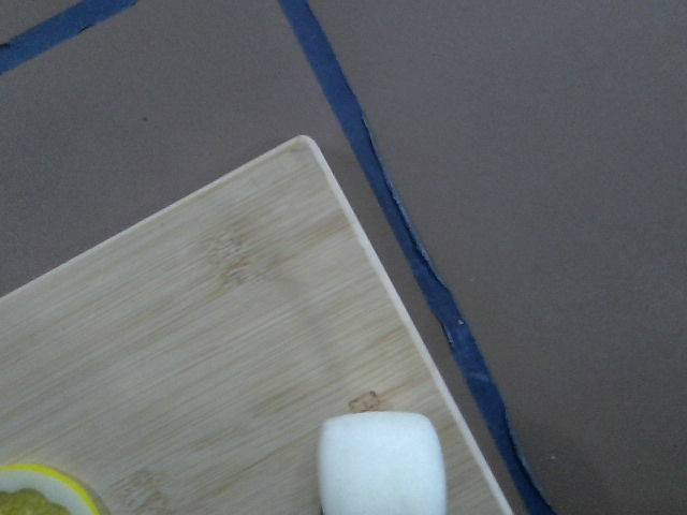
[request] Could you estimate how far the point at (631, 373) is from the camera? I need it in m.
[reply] 0.180 m
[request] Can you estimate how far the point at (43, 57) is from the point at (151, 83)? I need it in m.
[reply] 0.040 m
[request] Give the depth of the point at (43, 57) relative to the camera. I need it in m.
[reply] 0.179 m
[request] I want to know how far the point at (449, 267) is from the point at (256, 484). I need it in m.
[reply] 0.100 m
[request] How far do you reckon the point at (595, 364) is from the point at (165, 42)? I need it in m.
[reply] 0.193 m
